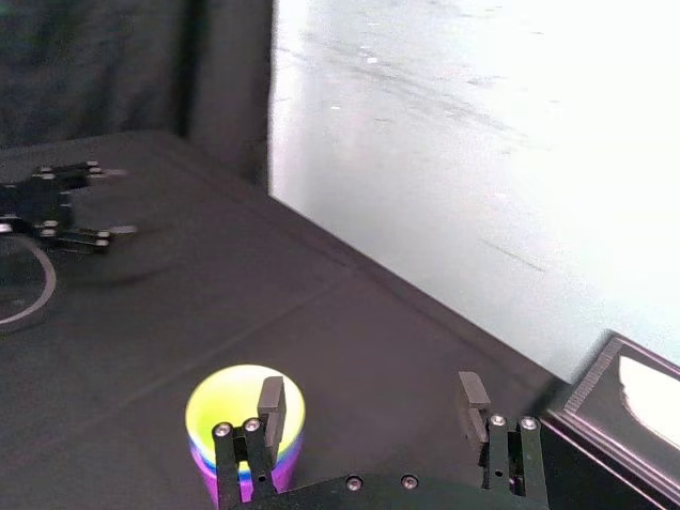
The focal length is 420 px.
Seen from the camera, the spot at <595, 459> lies at a depth of 25.7 cm.
Of the pair the spot at <246, 120> and the spot at <624, 392>, the one farther out is the spot at <246, 120>.
The 3D distance between the spot at <30, 374> and the spot at <246, 120> comes to 66.0 cm.
Between the spot at <570, 417> and the spot at <595, 459>, the distance is 2.6 cm.
Of the spot at <570, 417> and the spot at <130, 273>, the camera is closer to the spot at <570, 417>.
Of the spot at <200, 94> and the spot at <30, 374>, the one sitting further away is the spot at <200, 94>.
The direct distance between the spot at <624, 392> and the spot at <200, 94> works out to 88.0 cm.
